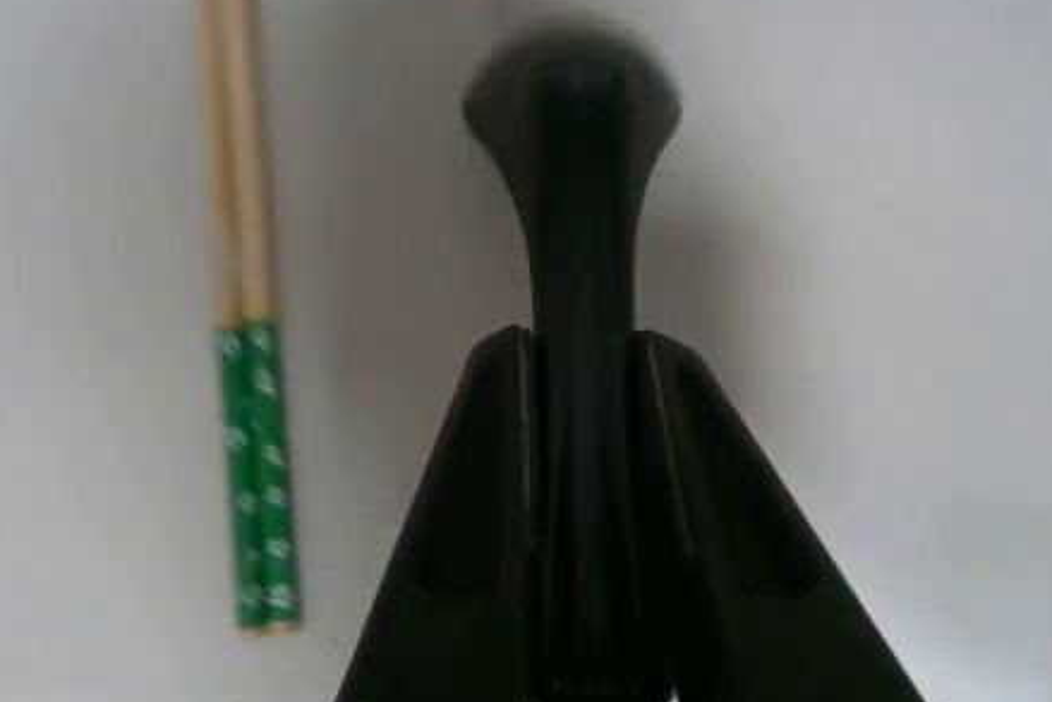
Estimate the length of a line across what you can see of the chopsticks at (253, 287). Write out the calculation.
Real size ≈ 1.6 cm
Edges: (217, 291), (277, 286)
Apparent size = √((277 - 217)² + (291 - 286)²) = 60 px
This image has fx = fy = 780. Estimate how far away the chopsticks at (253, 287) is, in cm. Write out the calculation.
Distance from the camera = focal length × real size / apparent size = 780 × 1.6 / 60 = 20.8 cm
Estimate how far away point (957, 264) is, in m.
0.190
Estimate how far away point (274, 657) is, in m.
0.212
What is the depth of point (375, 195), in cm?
20.2
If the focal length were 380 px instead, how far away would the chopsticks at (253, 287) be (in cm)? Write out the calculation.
Distance from the camera = focal length × real size / apparent size = 380 × 1.6 / 60 = 10.1 cm
